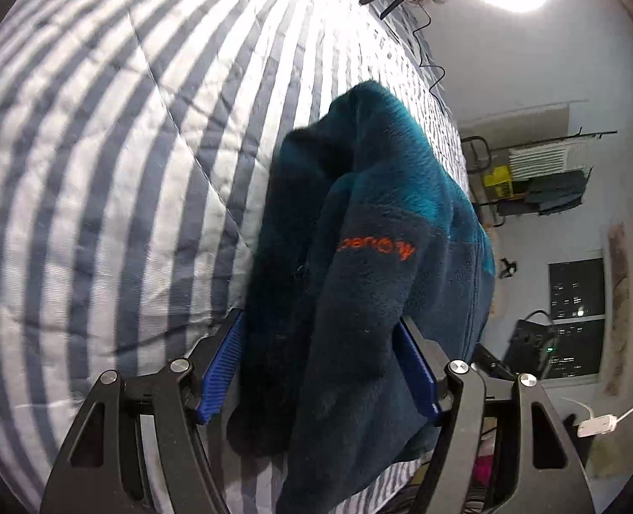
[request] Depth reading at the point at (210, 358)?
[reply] 7.7 centimetres
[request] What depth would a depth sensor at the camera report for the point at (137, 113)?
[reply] 8.7 centimetres
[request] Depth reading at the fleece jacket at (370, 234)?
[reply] 9.8 centimetres
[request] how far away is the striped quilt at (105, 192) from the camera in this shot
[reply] 7.9 centimetres
